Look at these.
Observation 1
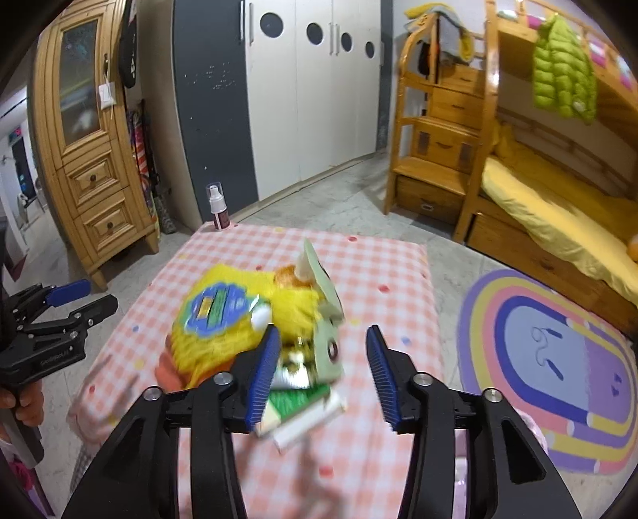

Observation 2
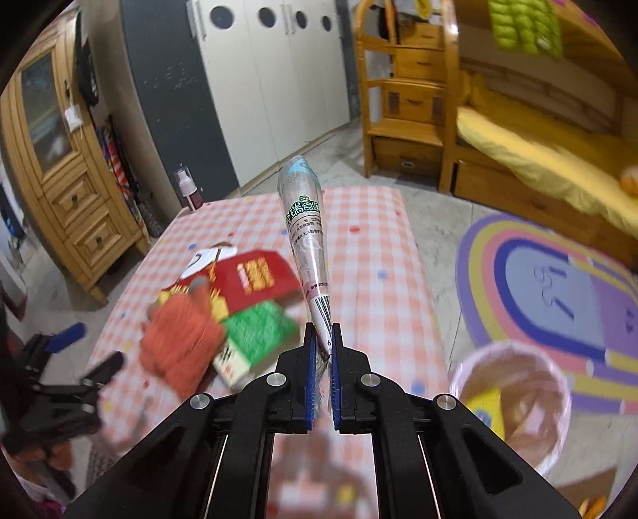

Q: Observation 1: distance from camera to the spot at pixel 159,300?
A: 32.3 centimetres
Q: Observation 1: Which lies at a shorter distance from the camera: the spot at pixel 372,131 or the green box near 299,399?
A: The green box near 299,399
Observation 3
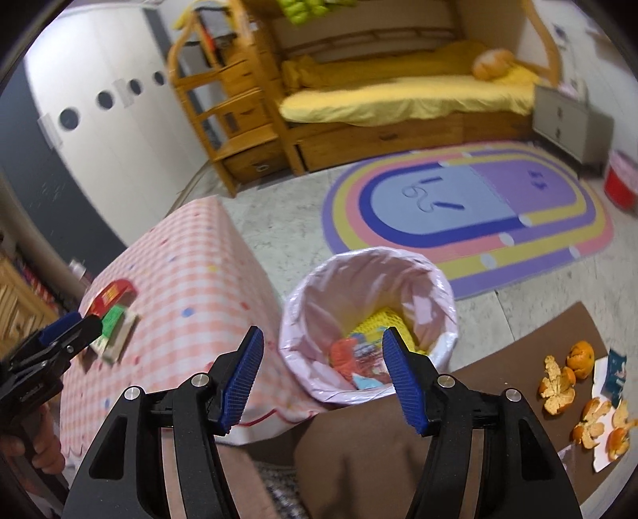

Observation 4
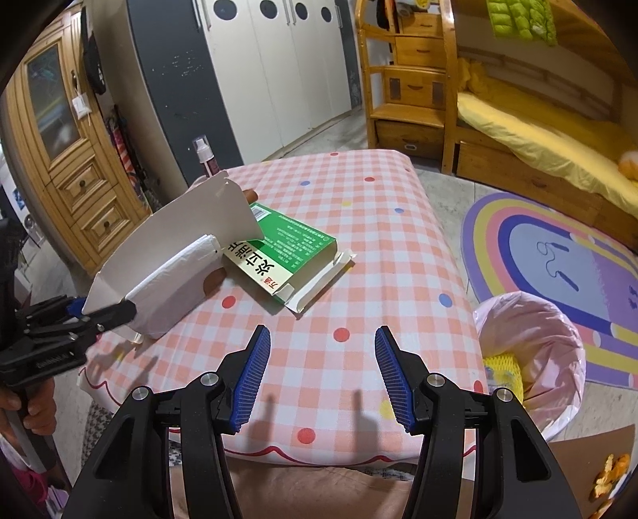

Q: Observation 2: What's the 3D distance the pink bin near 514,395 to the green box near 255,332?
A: 50.6 centimetres
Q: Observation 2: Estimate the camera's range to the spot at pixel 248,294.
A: 23.8 centimetres
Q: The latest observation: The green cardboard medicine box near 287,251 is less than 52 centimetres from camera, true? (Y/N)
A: Y
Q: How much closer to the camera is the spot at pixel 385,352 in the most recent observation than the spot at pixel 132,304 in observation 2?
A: 19.0 centimetres
